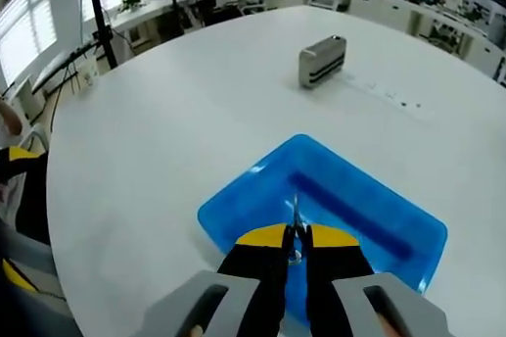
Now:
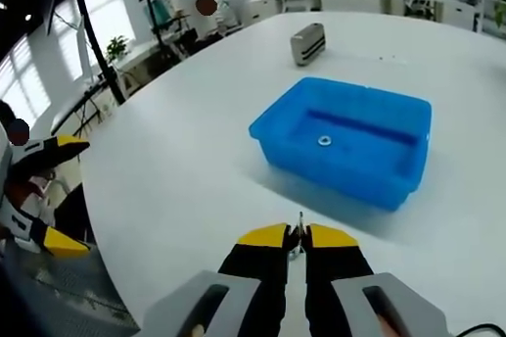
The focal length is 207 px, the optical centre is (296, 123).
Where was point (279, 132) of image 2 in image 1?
[246, 204]
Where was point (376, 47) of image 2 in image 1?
[400, 84]
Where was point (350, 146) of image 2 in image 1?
hidden
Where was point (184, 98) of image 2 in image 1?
[163, 92]
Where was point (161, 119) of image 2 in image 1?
[132, 113]
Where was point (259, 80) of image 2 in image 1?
[250, 95]
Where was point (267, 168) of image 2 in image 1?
hidden
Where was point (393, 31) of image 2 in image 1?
[423, 65]
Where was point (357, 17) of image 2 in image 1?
[386, 33]
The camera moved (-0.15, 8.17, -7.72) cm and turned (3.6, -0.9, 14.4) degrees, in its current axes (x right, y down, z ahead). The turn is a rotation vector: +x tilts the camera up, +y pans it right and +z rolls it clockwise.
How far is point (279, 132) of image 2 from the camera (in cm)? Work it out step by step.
Same point in image 1: (246, 204)
Lens distortion: too large to triangulate
Estimated depth: about 24.7 cm
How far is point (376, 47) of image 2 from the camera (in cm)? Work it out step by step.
Same point in image 1: (400, 84)
Lens distortion: too large to triangulate
Estimated depth: about 47.0 cm
